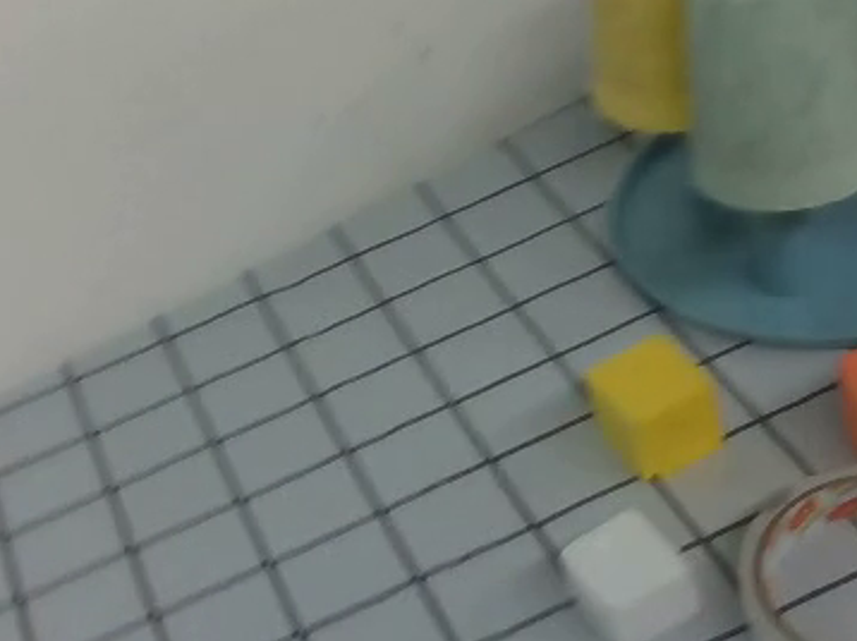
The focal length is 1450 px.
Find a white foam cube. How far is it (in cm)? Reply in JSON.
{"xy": [633, 580], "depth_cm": 47.4}
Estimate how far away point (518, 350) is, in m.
0.609
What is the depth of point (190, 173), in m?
0.654
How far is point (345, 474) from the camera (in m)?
0.582
